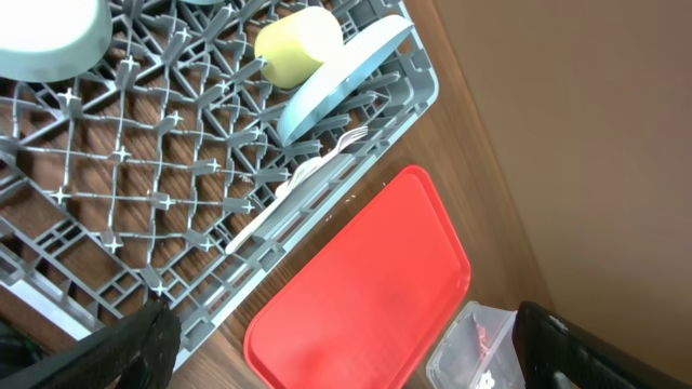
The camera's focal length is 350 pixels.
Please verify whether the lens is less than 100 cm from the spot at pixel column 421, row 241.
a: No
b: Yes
b
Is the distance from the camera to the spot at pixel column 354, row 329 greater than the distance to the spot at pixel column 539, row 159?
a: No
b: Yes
a
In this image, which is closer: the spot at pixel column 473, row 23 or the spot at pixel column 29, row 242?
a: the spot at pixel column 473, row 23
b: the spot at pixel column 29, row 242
b
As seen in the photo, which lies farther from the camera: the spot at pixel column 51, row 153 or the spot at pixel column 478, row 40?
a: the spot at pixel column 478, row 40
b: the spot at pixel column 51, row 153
a
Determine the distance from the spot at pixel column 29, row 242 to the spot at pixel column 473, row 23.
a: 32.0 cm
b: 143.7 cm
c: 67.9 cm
c
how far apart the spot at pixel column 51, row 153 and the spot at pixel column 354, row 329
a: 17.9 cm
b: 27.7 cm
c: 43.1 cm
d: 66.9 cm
c
